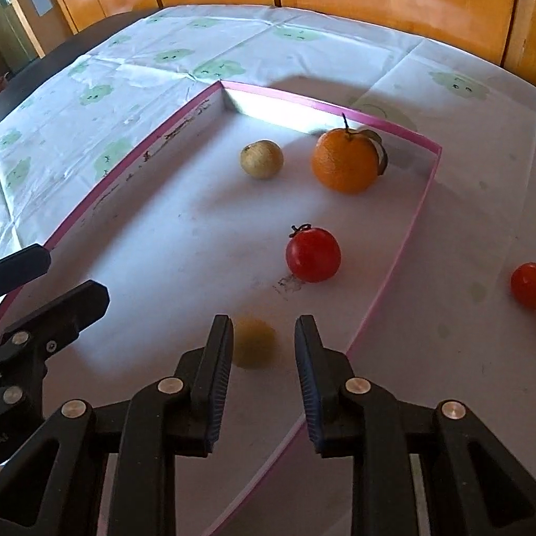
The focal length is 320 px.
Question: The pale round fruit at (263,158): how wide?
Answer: It measures about 27 mm.

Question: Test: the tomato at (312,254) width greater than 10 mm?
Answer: yes

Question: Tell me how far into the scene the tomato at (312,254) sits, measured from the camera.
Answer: It's about 157 mm away.

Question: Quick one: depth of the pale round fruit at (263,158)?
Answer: It's roughly 198 mm from the lens.

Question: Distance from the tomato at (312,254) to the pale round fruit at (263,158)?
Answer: Best guess: 76 mm.

